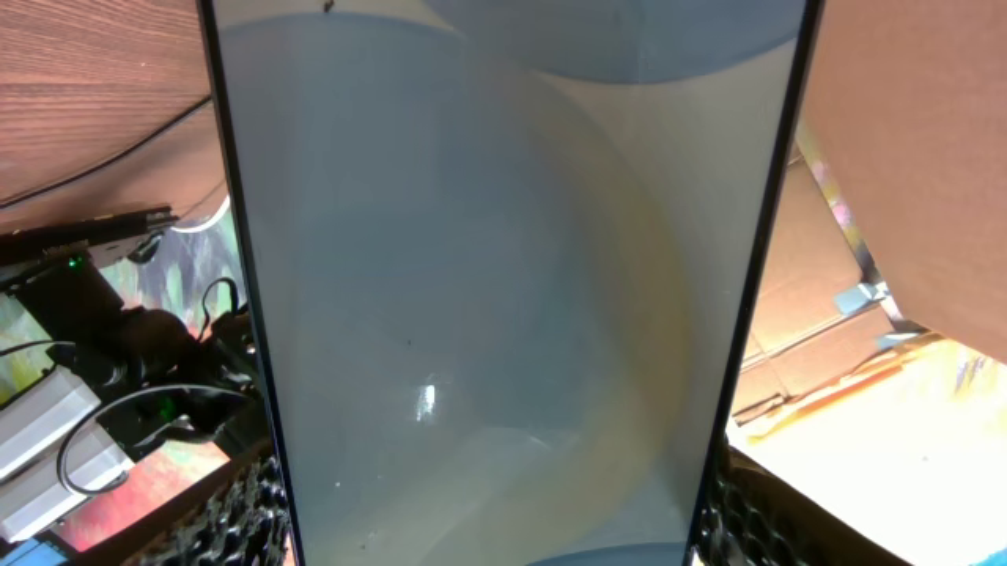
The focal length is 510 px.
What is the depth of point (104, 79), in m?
0.322
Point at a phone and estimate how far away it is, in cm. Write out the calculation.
Pixel: (505, 159)
Edges: (247, 283), (757, 283)
Span in pixels = 757 - 247 = 510 px
Real span: about 7.4 cm
Distance = focal length * real span / span in pixels = 510 * 7.4 / 510 = 7.4 cm
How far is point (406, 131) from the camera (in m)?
0.065
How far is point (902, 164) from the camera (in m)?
0.605
